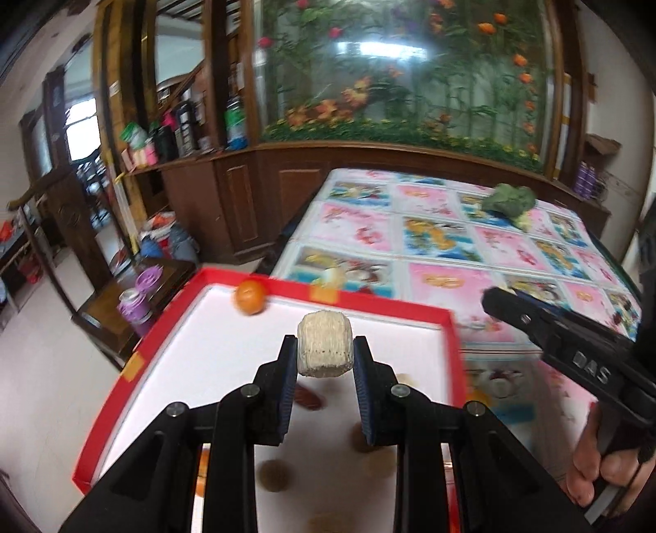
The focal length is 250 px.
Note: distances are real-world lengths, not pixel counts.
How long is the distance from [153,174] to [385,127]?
65.38 inches

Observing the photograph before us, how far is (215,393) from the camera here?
0.170 metres

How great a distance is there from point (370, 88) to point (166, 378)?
1371 millimetres

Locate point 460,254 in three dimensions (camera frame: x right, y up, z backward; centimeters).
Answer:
(20.1, 3.3, -33.7)

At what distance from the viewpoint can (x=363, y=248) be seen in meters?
0.349

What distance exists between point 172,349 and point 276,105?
138.2cm

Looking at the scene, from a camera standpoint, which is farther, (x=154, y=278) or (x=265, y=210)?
(x=265, y=210)

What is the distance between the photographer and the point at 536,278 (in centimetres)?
28.9

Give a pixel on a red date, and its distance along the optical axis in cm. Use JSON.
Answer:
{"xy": [309, 398], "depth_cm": 17.1}

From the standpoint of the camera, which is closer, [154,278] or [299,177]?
[154,278]

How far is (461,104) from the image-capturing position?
38.05 inches

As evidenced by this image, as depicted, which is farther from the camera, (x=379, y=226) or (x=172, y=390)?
(x=379, y=226)

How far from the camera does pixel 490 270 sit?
0.307m

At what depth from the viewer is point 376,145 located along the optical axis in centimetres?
111.5

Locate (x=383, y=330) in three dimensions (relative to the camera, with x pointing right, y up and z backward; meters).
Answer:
(0.054, -0.049, -0.229)

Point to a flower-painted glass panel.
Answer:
(410, 74)

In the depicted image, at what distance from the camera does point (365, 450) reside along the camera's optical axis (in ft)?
0.463

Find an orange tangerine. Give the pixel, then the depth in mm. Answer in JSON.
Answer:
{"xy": [249, 297], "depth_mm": 225}

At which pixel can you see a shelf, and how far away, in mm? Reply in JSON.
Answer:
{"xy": [194, 194], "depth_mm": 1283}

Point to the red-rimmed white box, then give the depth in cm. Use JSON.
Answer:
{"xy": [394, 306], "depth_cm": 22.5}

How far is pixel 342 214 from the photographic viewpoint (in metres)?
0.422

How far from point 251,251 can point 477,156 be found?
146.1 cm
